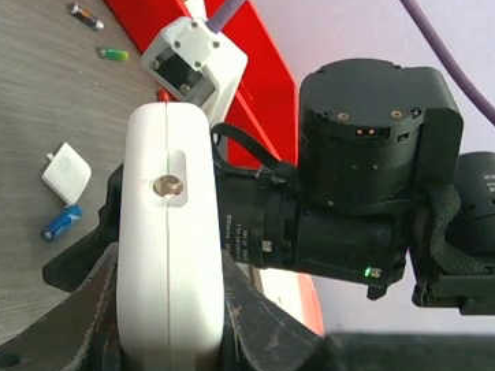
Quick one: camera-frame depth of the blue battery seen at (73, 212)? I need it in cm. 39.9 centimetres
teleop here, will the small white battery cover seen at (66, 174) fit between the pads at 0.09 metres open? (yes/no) yes
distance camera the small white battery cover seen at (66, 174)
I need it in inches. 16.3 inches
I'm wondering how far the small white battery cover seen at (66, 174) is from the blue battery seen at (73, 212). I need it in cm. 3.4 centimetres
